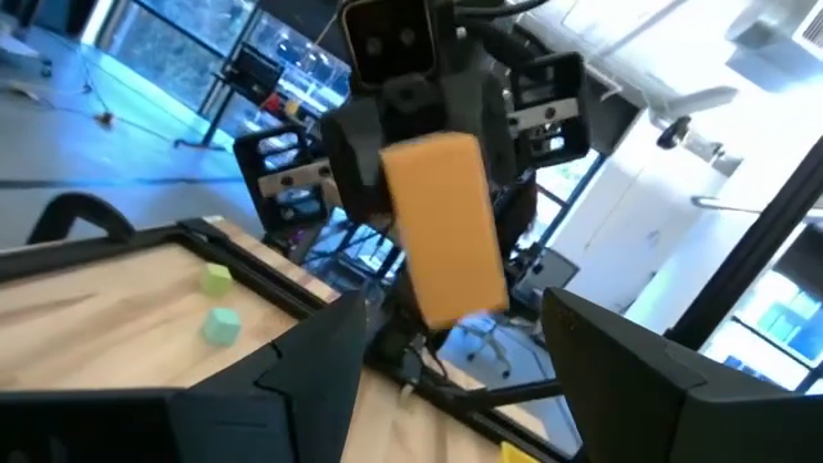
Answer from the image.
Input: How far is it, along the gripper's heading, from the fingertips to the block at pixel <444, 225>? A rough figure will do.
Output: 3 cm ahead.
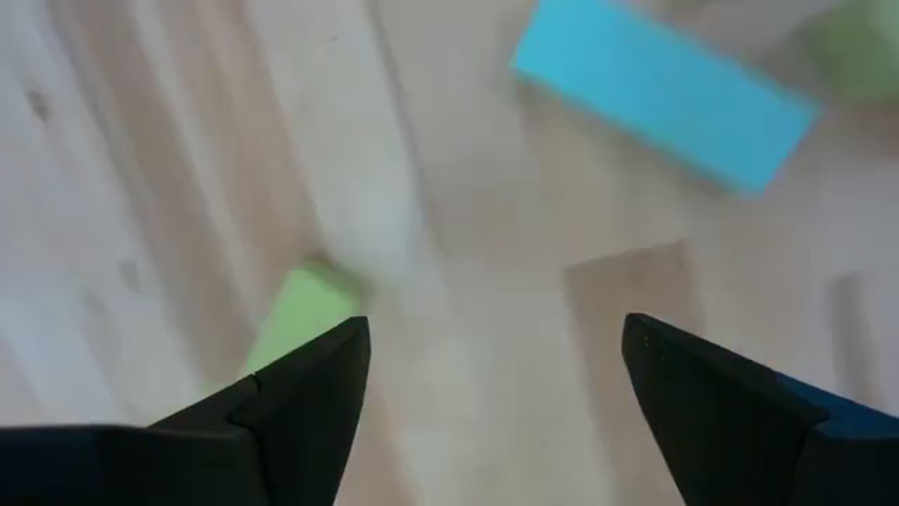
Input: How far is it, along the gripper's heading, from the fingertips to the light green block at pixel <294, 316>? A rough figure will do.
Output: 7 cm ahead.
